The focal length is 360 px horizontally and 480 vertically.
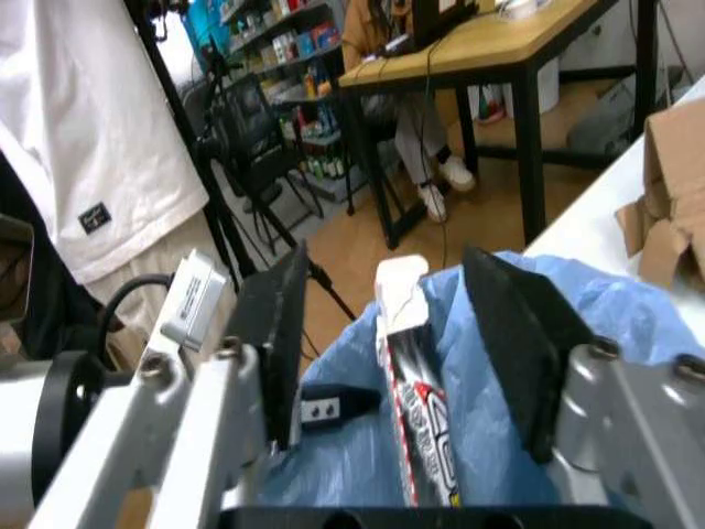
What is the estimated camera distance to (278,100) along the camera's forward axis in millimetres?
3046

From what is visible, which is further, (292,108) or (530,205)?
(292,108)

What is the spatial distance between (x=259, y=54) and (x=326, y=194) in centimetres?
133.3

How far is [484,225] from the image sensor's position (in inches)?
71.36

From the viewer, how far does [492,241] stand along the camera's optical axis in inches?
66.99

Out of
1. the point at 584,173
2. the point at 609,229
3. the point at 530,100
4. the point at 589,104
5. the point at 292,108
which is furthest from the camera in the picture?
the point at 292,108

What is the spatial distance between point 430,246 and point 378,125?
559mm

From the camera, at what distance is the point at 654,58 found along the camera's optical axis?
4.225ft

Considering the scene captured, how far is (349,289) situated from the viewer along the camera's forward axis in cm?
188.2

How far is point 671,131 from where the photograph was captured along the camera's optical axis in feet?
0.85

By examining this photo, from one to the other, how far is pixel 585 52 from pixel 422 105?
4.717ft

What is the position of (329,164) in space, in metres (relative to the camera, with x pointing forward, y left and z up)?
(2.777, 0.155, 0.582)

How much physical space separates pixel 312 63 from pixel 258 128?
725 mm

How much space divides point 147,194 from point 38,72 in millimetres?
212

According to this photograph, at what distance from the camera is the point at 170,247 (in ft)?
2.24

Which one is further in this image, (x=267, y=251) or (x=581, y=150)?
(x=267, y=251)

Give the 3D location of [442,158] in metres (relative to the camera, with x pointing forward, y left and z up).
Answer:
(1.856, -0.480, 0.415)

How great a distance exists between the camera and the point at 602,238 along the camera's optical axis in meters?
0.31

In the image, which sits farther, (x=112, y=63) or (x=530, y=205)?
(x=530, y=205)

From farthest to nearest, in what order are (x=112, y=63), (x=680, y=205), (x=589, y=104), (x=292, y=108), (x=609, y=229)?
(x=292, y=108)
(x=589, y=104)
(x=112, y=63)
(x=609, y=229)
(x=680, y=205)

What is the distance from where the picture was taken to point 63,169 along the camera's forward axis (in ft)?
2.00

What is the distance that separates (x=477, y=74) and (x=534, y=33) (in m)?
0.16

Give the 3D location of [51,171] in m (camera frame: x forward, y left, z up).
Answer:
(0.600, 0.508, 0.118)
